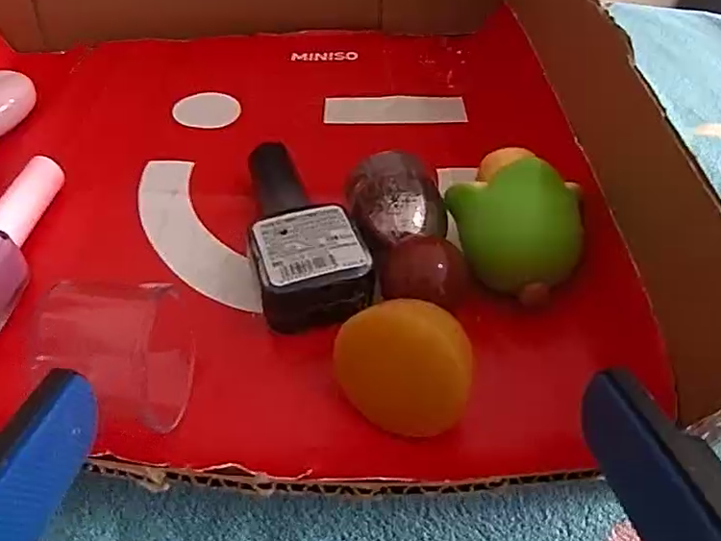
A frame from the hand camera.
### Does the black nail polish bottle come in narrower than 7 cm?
Yes

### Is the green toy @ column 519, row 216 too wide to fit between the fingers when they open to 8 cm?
No

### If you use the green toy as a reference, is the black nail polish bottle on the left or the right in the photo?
left

